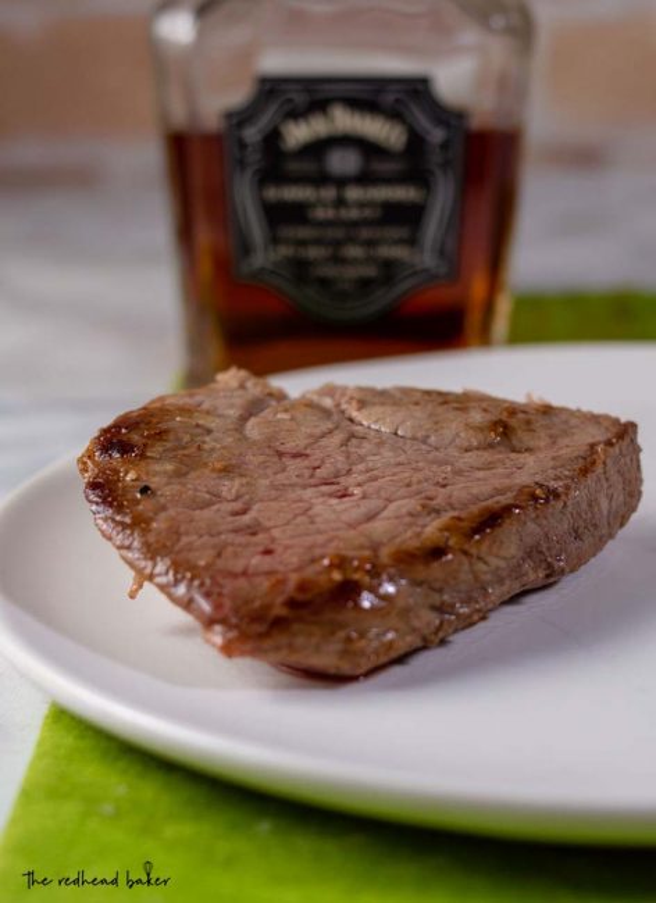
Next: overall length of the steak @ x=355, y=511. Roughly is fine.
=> 10 cm
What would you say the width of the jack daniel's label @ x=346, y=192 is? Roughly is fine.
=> 6 cm
